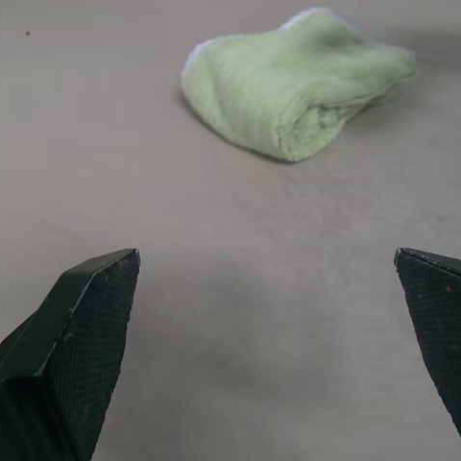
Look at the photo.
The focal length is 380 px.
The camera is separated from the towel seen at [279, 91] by 0.23 m.
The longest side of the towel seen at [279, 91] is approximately 0.16 m.
